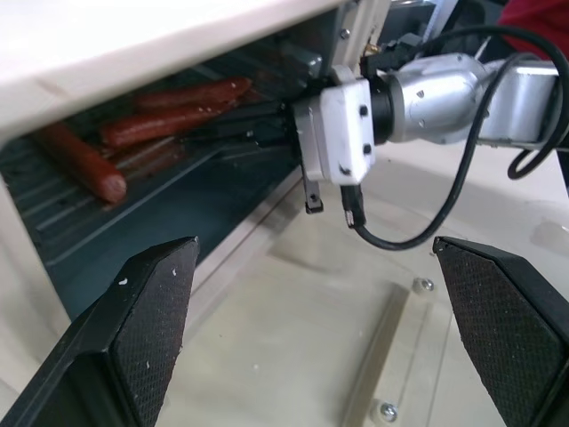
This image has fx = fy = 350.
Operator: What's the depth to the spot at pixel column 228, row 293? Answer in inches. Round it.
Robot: 9 in
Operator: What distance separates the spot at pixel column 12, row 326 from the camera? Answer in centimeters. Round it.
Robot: 11 cm
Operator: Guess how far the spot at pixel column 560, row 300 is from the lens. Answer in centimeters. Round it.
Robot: 7 cm
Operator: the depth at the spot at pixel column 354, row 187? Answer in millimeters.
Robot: 197 mm
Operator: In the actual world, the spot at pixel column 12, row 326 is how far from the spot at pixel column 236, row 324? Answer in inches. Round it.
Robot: 6 in
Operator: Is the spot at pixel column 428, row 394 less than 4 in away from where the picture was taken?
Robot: no
